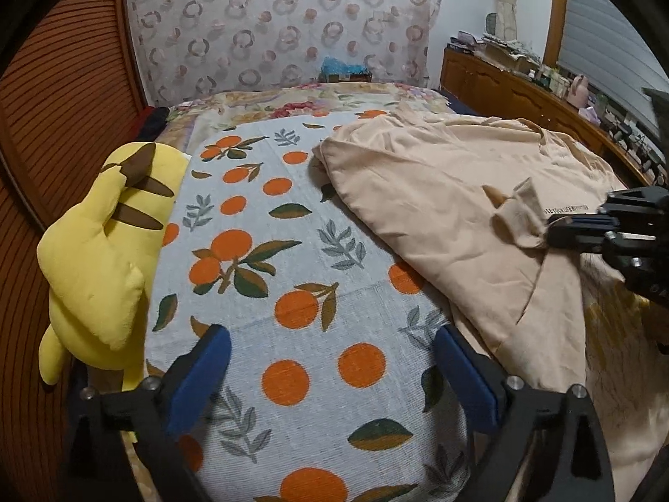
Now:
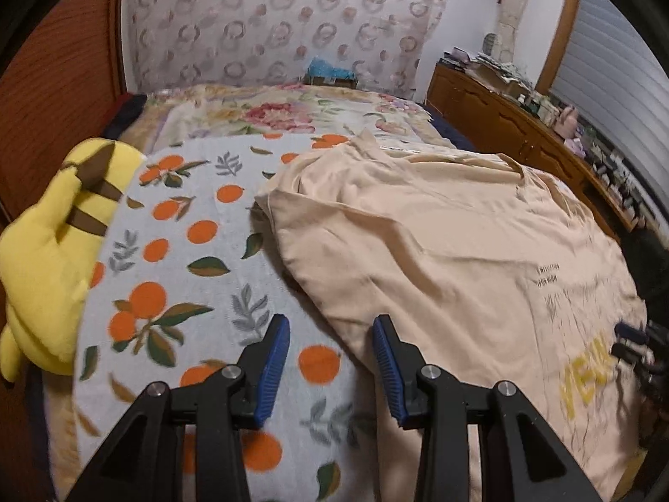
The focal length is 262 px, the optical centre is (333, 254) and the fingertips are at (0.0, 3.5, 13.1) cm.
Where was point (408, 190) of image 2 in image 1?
[449, 147]
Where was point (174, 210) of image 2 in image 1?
[244, 174]
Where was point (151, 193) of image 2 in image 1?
[217, 165]
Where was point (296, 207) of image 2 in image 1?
[347, 153]
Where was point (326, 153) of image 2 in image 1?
[371, 120]
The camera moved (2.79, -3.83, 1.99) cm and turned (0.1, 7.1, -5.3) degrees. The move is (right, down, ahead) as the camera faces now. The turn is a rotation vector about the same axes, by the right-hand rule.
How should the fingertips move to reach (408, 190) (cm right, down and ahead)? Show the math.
In image 1: (449, 147)
Lens distortion: too large to triangulate
Depth by eye ≈ 20.9 cm
Right of the camera ≈ 6.3 cm
Down from the camera ≈ -5.3 cm
Offset = (right, down, depth) − fingertips = (6.3, -5.3, 20.9) − (0.0, 3.5, 13.1) = (6.3, -8.8, 7.8) cm
Would the fingertips close on that exact spot? no
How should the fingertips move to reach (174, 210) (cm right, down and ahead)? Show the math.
In image 1: (244, 174)
Lens distortion: noticeable, but triangulation still works here
Corrected for the turn = (244, 174) rotated by (-0.1, -7.1, 5.3) degrees = (214, 161)
Disparity in y = 161 − 210 = -49 px
Pixels from centre = 161 − 254 = -93 px
Depth = (focal length × move down − pixels from centre × move ahead) ÷ disparity = (262 × (-3.83) − (-93) × 1.99) ÷ (-49) = (-1003.46 − (-185.07)) ÷ (-49) = -818.39 ÷ (-49) = 16.7 cm
Right of the camera ≈ -11.8 cm
Down from the camera ≈ -3.3 cm
Offset = (right, down, depth) − fingertips = (-11.8, -3.3, 16.7) − (0.0, 3.5, 13.1) = (-11.8, -6.8, 3.6) cm
Would the fingertips close on that exact spot? no
